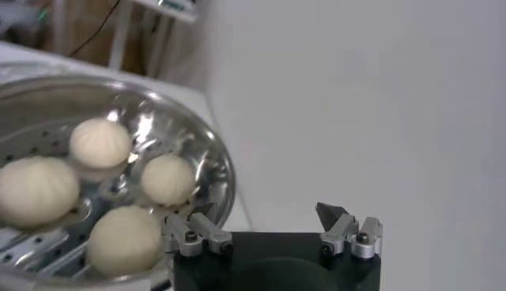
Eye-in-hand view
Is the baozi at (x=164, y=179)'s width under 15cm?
yes
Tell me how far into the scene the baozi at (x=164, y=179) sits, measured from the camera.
353mm
